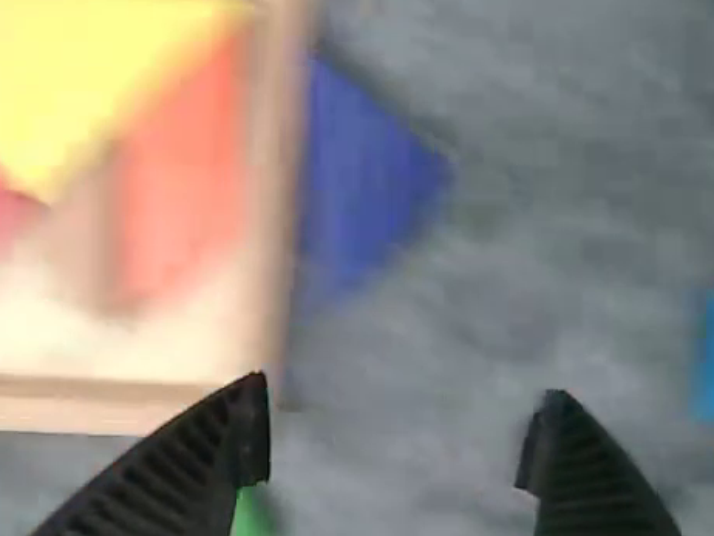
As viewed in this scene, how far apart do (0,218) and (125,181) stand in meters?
0.034

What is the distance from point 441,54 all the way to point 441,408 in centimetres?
9.3

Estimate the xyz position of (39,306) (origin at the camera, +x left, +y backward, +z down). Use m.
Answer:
(0.083, -0.178, 0.010)

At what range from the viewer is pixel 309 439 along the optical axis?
19.6 centimetres

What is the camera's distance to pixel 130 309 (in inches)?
7.02

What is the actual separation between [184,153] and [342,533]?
119mm

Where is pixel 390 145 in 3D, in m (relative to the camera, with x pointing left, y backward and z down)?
(-0.008, -0.167, -0.029)

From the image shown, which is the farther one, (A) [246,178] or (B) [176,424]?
(A) [246,178]

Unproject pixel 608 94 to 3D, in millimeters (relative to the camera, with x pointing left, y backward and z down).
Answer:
(-60, -175, -42)

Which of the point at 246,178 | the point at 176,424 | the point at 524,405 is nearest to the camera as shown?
the point at 176,424

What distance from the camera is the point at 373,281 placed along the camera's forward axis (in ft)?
0.607

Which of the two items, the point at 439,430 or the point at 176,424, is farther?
the point at 439,430

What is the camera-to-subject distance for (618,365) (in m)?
0.194

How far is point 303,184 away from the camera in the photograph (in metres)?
0.172

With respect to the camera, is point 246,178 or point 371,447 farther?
point 371,447

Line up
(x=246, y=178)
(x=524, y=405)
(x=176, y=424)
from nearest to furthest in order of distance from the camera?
1. (x=176, y=424)
2. (x=246, y=178)
3. (x=524, y=405)

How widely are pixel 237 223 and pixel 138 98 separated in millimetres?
37

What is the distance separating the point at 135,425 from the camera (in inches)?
7.23

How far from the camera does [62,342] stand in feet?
0.596

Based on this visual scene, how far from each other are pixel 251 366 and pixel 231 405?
0.230 feet

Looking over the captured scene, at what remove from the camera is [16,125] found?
16.3cm

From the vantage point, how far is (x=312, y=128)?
6.54 inches

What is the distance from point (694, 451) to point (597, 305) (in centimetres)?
5.3
